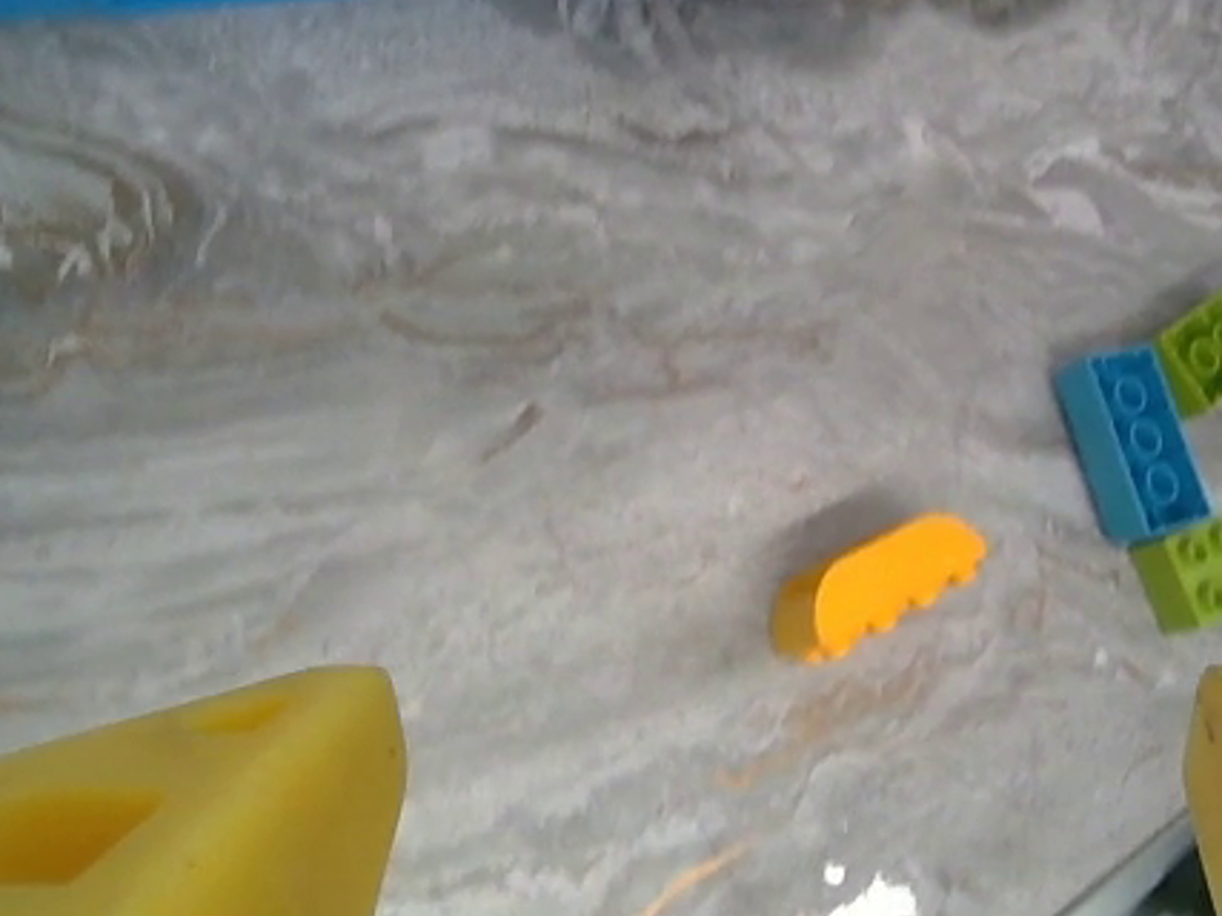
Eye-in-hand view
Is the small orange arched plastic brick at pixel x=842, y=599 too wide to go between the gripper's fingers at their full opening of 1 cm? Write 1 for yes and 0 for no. 1
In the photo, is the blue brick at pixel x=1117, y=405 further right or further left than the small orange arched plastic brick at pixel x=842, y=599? right
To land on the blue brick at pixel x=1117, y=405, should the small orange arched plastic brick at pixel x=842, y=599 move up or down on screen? up
